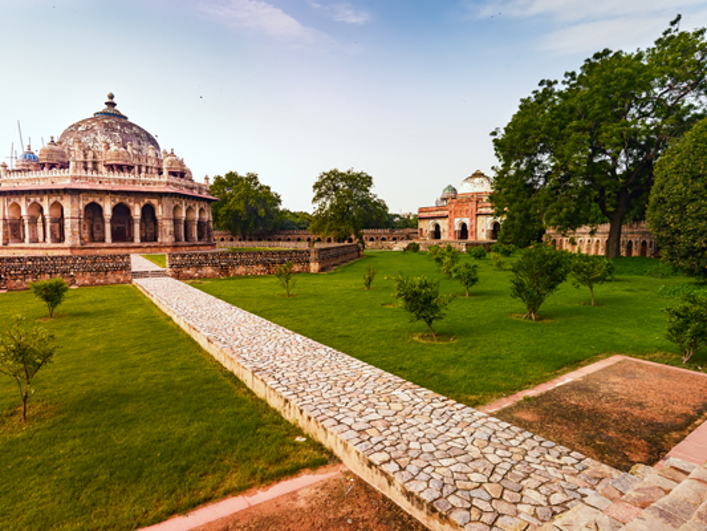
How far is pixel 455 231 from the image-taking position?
46.0 metres

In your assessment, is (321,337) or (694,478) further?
(321,337)

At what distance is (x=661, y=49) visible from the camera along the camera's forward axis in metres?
20.9

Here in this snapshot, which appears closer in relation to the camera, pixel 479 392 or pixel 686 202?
pixel 479 392

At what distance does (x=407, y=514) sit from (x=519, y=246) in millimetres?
30869

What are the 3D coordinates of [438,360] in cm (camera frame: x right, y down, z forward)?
(141, 159, 667)

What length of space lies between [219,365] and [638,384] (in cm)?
631

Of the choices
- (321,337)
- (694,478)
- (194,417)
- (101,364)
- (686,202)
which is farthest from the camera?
(686,202)

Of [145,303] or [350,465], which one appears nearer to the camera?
[350,465]

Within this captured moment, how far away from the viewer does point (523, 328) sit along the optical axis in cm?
894

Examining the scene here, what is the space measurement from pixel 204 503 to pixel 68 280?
16.1 metres

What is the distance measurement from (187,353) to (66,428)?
270cm

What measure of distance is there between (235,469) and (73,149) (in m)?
36.5

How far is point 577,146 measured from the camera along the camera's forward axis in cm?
1987

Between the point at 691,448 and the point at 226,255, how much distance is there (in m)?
18.0

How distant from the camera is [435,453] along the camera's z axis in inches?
140

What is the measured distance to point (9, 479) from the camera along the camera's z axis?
3.42 metres

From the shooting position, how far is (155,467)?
3616mm

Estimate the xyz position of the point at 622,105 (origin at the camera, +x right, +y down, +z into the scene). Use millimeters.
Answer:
(13412, -7980, 20336)

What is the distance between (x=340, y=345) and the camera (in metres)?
7.45

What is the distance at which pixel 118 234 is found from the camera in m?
32.4

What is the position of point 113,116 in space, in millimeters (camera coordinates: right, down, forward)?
(-22631, -14038, 36245)

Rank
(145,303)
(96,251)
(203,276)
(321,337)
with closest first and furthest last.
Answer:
(321,337), (145,303), (203,276), (96,251)
